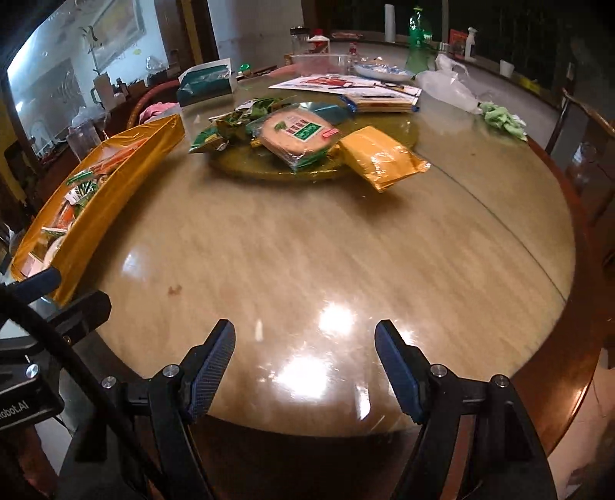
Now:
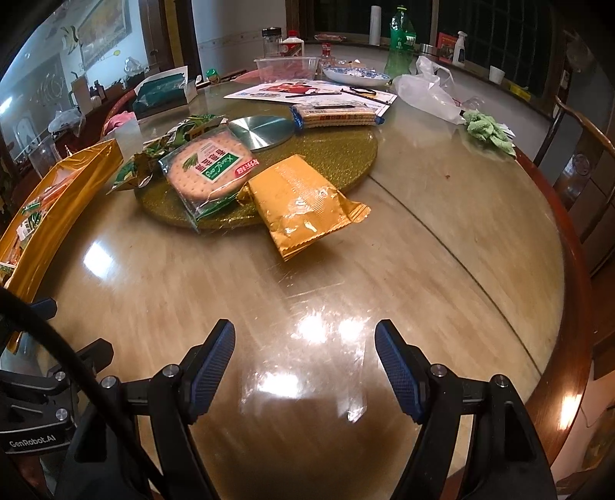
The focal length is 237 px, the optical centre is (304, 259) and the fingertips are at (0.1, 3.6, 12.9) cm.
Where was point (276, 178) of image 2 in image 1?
[360, 139]
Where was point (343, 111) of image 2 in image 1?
[386, 100]
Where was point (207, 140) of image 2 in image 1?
[289, 113]
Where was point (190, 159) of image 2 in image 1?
[279, 124]
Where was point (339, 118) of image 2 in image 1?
[384, 105]
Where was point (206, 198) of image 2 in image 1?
[302, 152]
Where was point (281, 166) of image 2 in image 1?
[360, 133]
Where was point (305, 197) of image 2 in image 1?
[386, 151]
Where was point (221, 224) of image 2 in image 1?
[312, 175]
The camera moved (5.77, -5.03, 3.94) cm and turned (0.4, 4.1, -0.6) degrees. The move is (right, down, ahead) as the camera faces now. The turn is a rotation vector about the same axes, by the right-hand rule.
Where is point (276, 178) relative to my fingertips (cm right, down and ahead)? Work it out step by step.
In image 1: (360, 139)
Lens distortion: too large to triangulate
Estimated depth ≈ 15.4 cm
Right of the camera ≈ -1.9 cm
Down from the camera ≈ -5.5 cm
Offset = (right, down, depth) - fingertips = (-1.9, -5.5, 15.4) - (0.1, 3.6, 12.9) = (-2.0, -9.1, 2.5) cm
Between the fingers? no
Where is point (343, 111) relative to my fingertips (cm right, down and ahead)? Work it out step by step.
In image 1: (386, 100)
Lens distortion: too large to triangulate
Estimated depth ≈ 25.8 cm
Right of the camera ≈ 4.9 cm
Down from the camera ≈ -19.0 cm
Offset = (right, down, depth) - fingertips = (4.9, -19.0, 25.8) - (0.1, 3.6, 12.9) = (4.8, -22.6, 12.9) cm
Between the fingers? no
